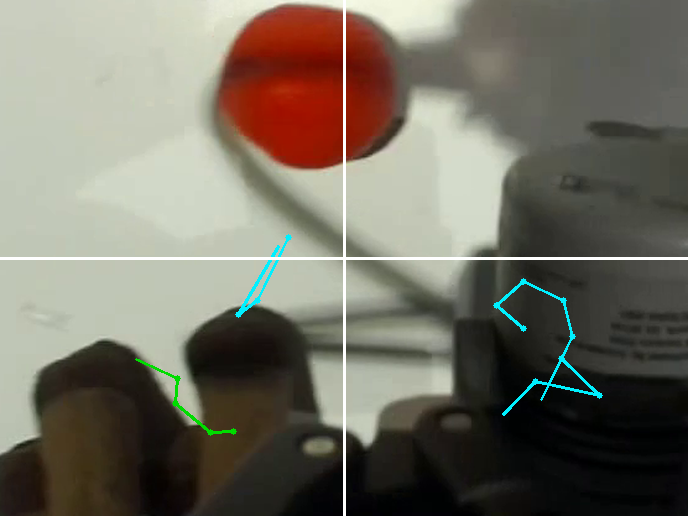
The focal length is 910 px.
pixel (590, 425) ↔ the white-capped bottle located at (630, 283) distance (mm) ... 27
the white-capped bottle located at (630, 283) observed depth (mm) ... 134
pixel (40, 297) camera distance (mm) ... 301
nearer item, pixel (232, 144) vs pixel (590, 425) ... pixel (590, 425)
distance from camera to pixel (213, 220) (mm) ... 283
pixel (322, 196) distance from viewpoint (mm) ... 275
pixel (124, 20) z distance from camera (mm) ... 267
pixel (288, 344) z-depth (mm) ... 286
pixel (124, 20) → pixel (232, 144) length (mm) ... 45
